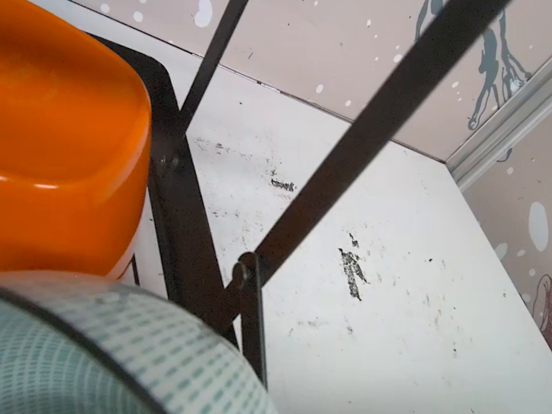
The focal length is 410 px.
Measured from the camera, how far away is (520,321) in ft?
1.450

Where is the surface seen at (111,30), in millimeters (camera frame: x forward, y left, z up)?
(396, 149, 150)

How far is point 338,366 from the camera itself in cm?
26.6

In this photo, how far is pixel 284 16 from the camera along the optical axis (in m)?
0.457

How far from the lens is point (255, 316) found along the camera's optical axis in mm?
131

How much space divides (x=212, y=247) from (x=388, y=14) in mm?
405

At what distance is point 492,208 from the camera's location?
61.8 centimetres

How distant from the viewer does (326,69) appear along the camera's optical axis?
0.512m

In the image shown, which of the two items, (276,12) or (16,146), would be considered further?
(276,12)

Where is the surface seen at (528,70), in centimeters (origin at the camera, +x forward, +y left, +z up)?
(56.9, -35.5, 17.6)

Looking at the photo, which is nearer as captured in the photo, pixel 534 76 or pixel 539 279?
pixel 539 279

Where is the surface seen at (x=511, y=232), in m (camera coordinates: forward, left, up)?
(0.584, -0.351, -0.037)

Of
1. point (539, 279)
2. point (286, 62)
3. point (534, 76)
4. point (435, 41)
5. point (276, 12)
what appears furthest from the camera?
point (534, 76)

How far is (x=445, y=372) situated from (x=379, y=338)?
71 millimetres

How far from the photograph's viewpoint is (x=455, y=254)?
45.7 cm

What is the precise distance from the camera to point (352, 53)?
19.87 inches

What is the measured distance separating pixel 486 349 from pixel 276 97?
0.323m

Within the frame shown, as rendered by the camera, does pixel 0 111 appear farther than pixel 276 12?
No

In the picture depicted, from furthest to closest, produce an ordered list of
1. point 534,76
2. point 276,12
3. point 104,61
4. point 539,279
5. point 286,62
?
1. point 534,76
2. point 539,279
3. point 286,62
4. point 276,12
5. point 104,61

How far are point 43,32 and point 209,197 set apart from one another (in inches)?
6.31

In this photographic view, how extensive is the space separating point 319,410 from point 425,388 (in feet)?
0.351

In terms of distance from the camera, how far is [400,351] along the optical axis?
0.307 meters

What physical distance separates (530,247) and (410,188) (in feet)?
0.706
